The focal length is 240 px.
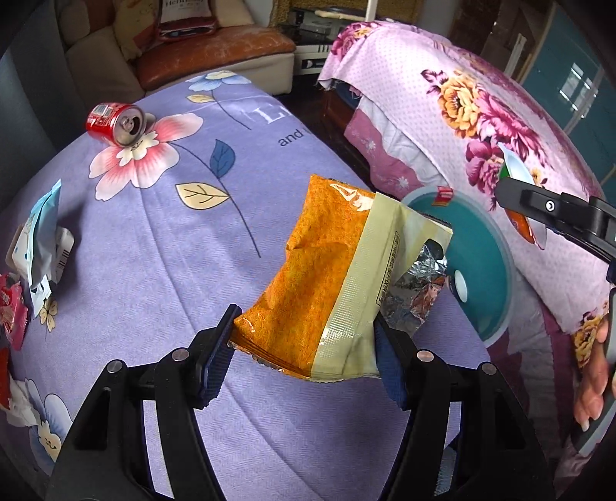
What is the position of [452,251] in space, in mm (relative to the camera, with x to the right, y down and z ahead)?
(281, 1, 377)

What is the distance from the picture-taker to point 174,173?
0.204 m

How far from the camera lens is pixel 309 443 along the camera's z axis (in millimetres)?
120

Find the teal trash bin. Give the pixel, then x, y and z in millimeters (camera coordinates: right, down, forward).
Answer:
(488, 265), at (313, 25, 305)

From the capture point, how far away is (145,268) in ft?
0.530

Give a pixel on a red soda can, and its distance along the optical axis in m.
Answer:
[116,123], 0.183 m

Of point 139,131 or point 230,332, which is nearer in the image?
point 230,332

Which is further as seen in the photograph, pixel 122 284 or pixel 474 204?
pixel 474 204

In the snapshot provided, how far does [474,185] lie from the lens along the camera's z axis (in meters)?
0.360

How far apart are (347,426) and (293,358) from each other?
8.4 cm

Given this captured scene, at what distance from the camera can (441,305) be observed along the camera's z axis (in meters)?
0.168

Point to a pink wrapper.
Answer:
(12, 308)

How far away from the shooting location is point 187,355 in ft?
0.240

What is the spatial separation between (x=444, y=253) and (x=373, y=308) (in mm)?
71

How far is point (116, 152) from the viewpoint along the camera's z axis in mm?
218

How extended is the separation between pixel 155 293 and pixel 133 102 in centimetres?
84.9

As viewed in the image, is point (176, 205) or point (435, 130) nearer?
point (176, 205)

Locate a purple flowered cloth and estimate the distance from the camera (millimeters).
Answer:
(153, 250), 169 millimeters

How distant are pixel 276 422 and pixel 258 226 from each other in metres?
0.146

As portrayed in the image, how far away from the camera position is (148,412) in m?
0.114

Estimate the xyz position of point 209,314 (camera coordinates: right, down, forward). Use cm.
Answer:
(-6.5, 4.5, 15.3)
